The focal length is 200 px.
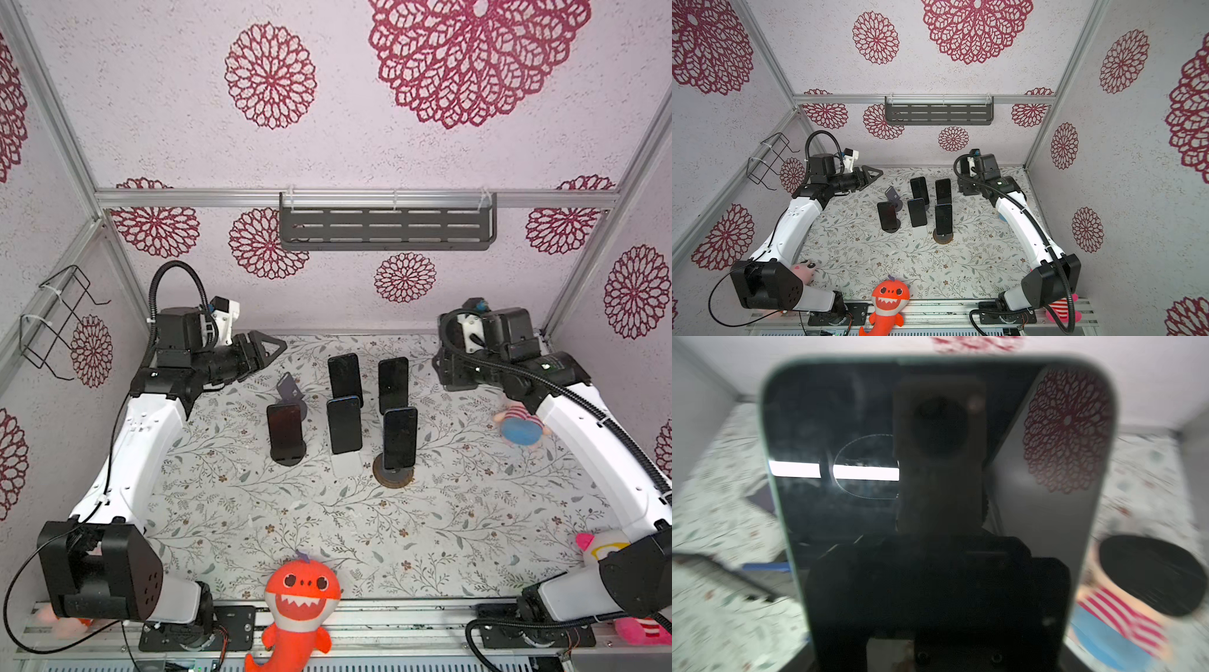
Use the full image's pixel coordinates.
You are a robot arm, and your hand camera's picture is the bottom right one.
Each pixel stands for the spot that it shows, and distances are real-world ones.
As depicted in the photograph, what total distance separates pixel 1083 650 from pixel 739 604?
610 millimetres

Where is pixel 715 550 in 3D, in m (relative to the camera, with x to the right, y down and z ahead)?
(-0.490, 0.094, 0.422)

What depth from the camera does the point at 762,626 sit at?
1.194 feet

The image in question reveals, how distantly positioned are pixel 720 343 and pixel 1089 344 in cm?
80.4

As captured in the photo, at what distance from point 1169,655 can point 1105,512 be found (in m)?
0.196

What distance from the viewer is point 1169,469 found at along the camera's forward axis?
382 mm

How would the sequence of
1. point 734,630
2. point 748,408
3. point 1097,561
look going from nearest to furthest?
point 1097,561 < point 734,630 < point 748,408

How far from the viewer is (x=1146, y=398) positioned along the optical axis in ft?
1.280

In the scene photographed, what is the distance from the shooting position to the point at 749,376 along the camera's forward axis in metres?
0.535

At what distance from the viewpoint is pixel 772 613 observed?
0.370 metres

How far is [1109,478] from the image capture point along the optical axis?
0.388 m

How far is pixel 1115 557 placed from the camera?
0.922 feet

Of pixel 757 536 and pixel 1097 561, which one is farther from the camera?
pixel 757 536

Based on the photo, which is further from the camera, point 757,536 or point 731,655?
point 757,536

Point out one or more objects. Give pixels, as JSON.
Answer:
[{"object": "dark-screened phone", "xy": [937, 463]}]

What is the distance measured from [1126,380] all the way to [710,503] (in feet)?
3.057

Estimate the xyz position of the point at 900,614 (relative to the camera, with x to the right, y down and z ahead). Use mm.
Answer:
(-11, 29, 56)

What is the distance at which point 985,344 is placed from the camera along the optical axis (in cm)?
35.6
